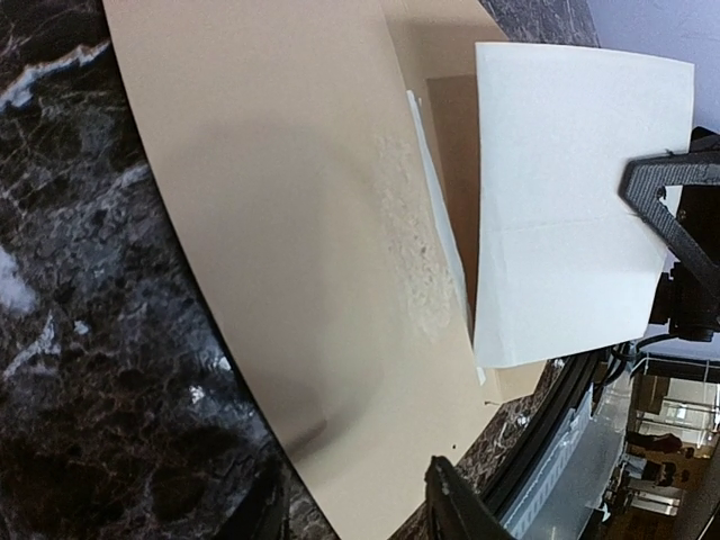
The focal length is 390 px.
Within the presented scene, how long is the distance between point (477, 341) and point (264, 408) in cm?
10.1

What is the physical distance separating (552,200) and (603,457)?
0.579 meters

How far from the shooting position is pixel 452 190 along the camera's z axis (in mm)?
144

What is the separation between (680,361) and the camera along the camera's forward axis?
51.9 centimetres

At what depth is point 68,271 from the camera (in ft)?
0.217

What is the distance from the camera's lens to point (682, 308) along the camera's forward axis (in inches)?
12.22

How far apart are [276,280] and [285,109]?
0.151 ft

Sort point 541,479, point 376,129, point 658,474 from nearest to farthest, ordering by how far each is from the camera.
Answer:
point 376,129 → point 541,479 → point 658,474

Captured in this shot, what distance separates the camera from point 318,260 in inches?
4.17

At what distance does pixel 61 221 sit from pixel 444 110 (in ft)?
0.443

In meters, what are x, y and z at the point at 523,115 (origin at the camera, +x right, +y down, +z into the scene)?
(0.057, -0.051, 0.111)

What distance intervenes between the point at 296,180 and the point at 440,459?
0.271 ft

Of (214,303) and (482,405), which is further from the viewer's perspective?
(482,405)

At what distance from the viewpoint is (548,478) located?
0.878 feet

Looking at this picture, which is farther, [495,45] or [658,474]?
[658,474]

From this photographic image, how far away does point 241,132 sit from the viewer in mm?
90

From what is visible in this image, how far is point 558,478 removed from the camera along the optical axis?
0.294 m

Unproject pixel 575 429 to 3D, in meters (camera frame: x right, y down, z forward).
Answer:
(0.214, 0.150, 0.303)

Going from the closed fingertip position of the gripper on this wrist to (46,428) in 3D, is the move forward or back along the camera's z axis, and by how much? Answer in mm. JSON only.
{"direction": "back", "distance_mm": 30}

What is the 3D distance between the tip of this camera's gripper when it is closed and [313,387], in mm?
29

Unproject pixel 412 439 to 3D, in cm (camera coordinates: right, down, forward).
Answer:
(2.4, 6.4, 13.7)

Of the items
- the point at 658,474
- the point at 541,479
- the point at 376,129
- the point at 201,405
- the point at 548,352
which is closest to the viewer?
the point at 201,405

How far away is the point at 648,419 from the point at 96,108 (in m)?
6.047

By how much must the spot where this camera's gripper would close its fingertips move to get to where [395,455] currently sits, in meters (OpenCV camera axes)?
(0.014, 0.014, 0.039)

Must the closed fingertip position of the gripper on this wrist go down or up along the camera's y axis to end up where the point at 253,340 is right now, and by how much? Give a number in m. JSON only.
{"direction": "up", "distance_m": 0.037}

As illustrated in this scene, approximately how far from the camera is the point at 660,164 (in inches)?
4.20
